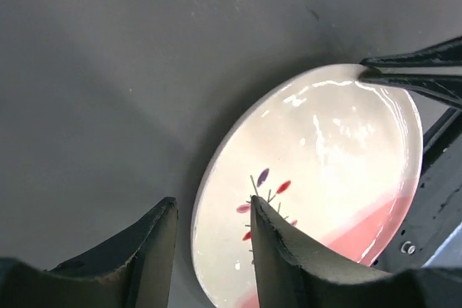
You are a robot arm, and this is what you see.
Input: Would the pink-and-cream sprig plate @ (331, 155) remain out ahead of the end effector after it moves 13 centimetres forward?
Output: No.
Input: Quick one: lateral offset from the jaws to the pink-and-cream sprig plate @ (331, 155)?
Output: It comes to 8.7 centimetres right.
